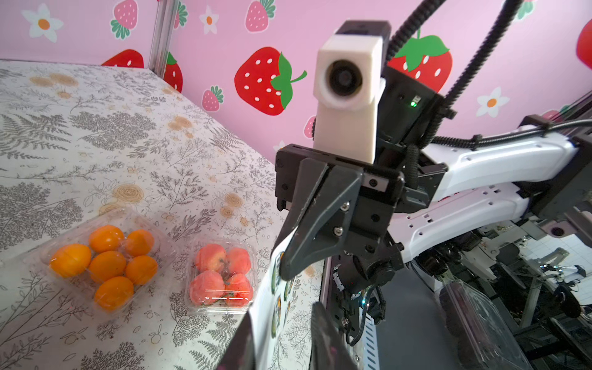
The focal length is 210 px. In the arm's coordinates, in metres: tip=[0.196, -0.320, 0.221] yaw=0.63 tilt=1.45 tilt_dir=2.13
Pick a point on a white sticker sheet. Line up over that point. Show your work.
White sticker sheet: pixel (265, 304)
Going straight down, the gripper lands at: (280, 317)
Offset right in the image ~ -0.013 m
Offset up in the image ~ -0.002 m
Image right, in the arm's axes = (cos(yaw), sin(yaw)) = (cos(0.63), sin(0.63)) = (0.808, 0.589)
Image up, in the arm's axes = (-sin(yaw), cos(yaw)) = (-0.589, 0.808)
Move = offset right * image right + offset up * image up = -0.013 * (0.808, 0.589) + (-0.002) * (-0.589, 0.808) = (-0.009, -0.009) m
Target = tip + move = (0.196, -0.320) + (-0.009, -0.009) = (0.187, -0.329) m
Length of the move = sqrt((-0.009)**2 + (-0.009)**2) = 0.013 m
Lined up before moving (within 0.02 m)? 0.013 < 0.02, so yes
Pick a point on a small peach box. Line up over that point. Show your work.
Small peach box: pixel (221, 275)
Going straight down, the gripper lands at: (280, 317)
Offset right in the image ~ -0.007 m
Offset up in the image ~ 0.120 m
Image right, in the arm's axes = (cos(yaw), sin(yaw)) = (cos(0.63), sin(0.63)) = (0.808, 0.589)
Image up, in the arm's axes = (-sin(yaw), cos(yaw)) = (-0.589, 0.808)
Move = offset right * image right + offset up * image up = -0.007 * (0.808, 0.589) + 0.120 * (-0.589, 0.808) = (-0.076, 0.093) m
Target = tip + move = (0.196, -0.320) + (-0.076, 0.093) = (0.120, -0.227) m
Length of the move = sqrt((-0.076)**2 + 0.093**2) = 0.120 m
Lined up before moving (within 0.02 m)? 0.120 >= 0.02, so no
